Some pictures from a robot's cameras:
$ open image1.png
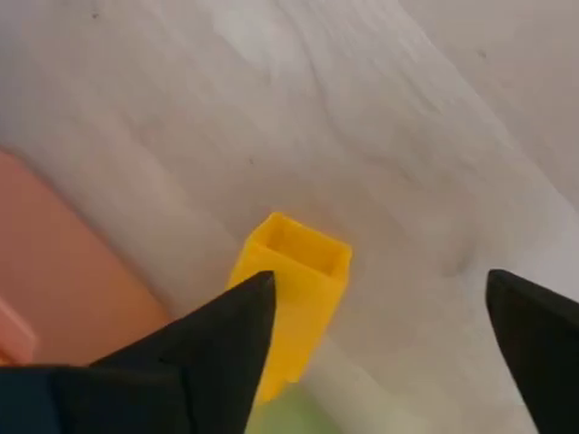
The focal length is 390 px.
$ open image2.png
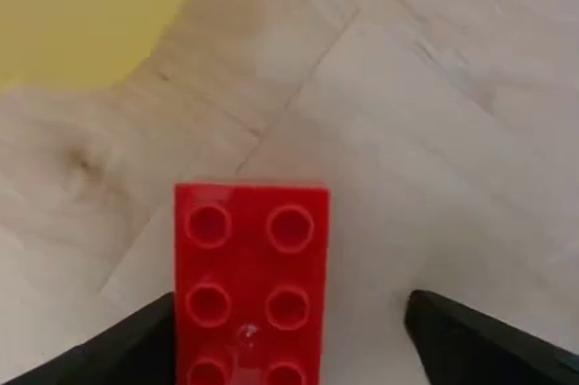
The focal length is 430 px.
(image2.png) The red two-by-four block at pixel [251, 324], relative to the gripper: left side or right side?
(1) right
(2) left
2
